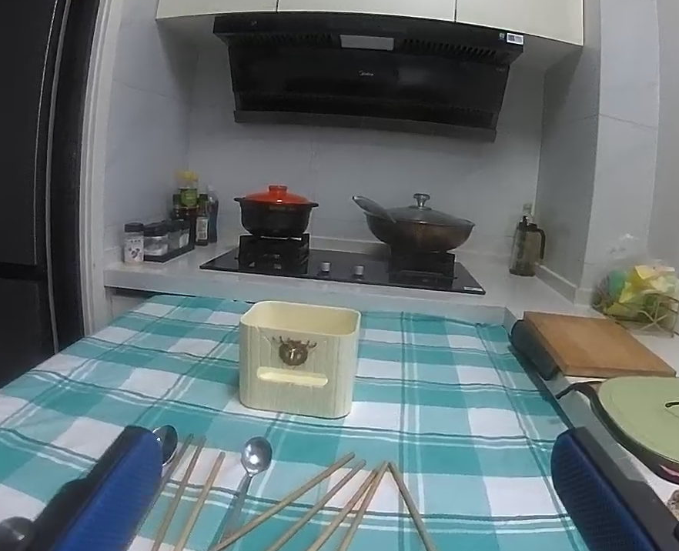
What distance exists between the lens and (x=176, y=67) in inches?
55.86

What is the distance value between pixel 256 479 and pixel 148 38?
1266mm

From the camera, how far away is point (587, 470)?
0.09 meters

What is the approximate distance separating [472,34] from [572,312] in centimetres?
79.3

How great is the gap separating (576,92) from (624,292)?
633mm

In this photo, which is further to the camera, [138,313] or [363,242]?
[363,242]

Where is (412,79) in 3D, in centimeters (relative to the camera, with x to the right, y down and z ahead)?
(22.3, -61.3, 137.9)

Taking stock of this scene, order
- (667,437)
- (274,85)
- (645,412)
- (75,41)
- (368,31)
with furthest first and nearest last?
(274,85) → (368,31) → (75,41) → (645,412) → (667,437)

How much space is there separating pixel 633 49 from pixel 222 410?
51.08 inches

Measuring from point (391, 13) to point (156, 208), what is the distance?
0.93 m

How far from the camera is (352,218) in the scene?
166.0 cm

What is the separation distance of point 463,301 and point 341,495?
72.6 centimetres

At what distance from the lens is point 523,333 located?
2.904 feet

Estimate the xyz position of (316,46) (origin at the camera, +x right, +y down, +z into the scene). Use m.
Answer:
(-0.076, -0.705, 1.337)

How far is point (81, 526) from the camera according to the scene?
0.07 m

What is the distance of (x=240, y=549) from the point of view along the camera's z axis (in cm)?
37.4

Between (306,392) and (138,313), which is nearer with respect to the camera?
(306,392)

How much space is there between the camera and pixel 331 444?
57.1 centimetres

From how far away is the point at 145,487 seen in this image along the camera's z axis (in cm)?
10.0

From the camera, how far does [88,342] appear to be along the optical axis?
80.3 cm

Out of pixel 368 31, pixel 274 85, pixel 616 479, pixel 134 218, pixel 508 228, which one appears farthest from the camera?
pixel 508 228

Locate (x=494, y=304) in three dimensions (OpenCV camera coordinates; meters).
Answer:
(0.370, 0.068, 1.088)
